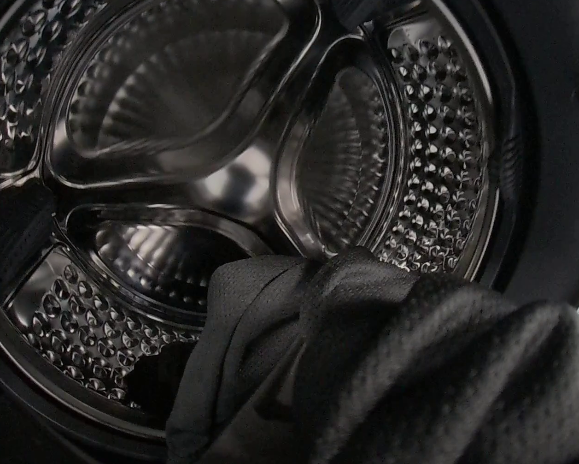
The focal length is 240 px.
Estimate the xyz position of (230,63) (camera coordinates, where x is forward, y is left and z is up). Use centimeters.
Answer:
(23.3, 7.4, 18.8)

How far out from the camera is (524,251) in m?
0.10

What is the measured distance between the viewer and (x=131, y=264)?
1.054ft

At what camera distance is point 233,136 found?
25.1 cm

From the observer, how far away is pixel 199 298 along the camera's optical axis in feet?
1.26

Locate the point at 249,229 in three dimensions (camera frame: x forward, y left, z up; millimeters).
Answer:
(314, 52, 4)

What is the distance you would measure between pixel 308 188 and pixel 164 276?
0.25 meters

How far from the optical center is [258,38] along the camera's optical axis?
0.23m

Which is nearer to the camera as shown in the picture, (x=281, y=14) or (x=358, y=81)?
(x=281, y=14)

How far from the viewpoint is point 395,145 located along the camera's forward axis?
323mm

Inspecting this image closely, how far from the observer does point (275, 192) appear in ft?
0.98

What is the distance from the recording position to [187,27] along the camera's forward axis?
0.21m

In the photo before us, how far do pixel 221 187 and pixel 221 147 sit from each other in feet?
0.15

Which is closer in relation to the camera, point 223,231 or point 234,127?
point 234,127

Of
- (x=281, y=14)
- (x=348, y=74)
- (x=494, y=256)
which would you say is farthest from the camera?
(x=348, y=74)

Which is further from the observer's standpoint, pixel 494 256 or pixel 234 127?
pixel 234 127

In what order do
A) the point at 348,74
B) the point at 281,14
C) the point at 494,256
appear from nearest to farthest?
the point at 494,256 < the point at 281,14 < the point at 348,74

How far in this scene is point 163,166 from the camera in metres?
0.25

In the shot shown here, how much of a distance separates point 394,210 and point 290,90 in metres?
0.24

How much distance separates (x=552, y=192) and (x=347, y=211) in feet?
1.00

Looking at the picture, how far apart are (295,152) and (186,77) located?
0.16m

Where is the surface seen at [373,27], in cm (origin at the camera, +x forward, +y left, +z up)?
(22.6, -9.8, 26.1)

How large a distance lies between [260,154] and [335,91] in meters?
0.13
